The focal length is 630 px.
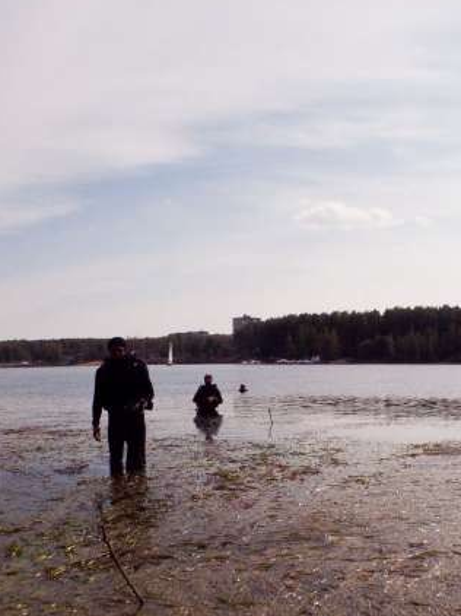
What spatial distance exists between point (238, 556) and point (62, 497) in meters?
5.05

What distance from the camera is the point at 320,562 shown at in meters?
6.95

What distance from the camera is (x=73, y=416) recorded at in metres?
30.8

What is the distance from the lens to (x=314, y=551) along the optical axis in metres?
7.42

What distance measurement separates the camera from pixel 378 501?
33.5 feet

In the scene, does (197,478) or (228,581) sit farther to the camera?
(197,478)

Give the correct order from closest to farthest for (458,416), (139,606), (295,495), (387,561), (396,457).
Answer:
(139,606)
(387,561)
(295,495)
(396,457)
(458,416)

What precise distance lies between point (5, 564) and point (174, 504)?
3654mm

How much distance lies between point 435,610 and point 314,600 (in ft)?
3.69

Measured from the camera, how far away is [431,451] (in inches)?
646

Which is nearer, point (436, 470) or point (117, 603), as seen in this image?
point (117, 603)

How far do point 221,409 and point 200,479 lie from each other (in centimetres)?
2129

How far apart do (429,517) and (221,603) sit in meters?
4.49

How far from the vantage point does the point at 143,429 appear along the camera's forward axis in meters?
13.4

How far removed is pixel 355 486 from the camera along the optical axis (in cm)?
1157

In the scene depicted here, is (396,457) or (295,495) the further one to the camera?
(396,457)

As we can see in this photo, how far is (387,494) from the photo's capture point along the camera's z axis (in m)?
10.8

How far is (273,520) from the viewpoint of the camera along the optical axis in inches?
356

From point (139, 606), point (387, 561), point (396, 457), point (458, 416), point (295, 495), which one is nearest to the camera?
point (139, 606)

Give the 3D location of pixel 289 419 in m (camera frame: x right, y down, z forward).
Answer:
(2.60, 5.03, 27.16)

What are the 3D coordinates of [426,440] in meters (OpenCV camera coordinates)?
(6.13, 4.21, 19.06)

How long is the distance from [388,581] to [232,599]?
1.68 metres

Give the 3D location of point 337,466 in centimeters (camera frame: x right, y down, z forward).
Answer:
(248, 372, 1414)
